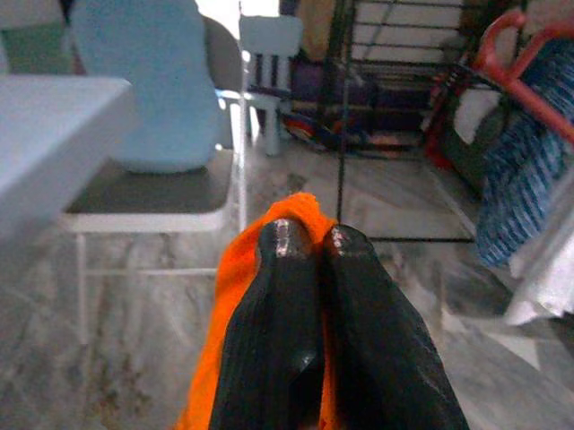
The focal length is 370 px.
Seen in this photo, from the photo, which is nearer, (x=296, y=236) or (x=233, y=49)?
(x=296, y=236)

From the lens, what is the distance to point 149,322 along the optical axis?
96.4 centimetres

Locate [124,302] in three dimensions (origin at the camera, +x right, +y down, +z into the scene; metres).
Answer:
(-0.461, 0.246, 1.014)

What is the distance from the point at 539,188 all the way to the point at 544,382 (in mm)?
554

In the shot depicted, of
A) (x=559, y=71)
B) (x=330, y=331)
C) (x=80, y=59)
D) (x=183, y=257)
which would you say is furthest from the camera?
(x=183, y=257)

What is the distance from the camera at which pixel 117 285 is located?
1.063m

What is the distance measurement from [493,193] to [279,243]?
2.642 ft

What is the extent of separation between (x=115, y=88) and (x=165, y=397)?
2.343 ft

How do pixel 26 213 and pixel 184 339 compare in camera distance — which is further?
pixel 184 339

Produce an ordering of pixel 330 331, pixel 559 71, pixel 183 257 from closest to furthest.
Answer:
pixel 330 331, pixel 559 71, pixel 183 257

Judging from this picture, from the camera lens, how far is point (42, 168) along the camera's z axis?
26.4 centimetres

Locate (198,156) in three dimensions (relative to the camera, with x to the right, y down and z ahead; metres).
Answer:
(-0.210, -0.137, 0.849)

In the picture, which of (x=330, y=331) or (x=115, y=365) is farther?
(x=115, y=365)

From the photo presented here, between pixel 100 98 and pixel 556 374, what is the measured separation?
115.5cm

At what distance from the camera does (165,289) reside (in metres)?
1.057

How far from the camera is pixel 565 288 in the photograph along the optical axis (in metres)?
0.749

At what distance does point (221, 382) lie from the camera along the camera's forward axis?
61 mm

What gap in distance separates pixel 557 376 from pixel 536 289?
0.309 meters

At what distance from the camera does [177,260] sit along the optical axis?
1.158 metres

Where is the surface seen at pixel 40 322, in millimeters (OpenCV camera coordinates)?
(-653, 284, 951)

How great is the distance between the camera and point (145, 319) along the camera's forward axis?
0.971 metres

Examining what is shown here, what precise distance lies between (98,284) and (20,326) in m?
0.204

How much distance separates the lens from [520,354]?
0.952 metres
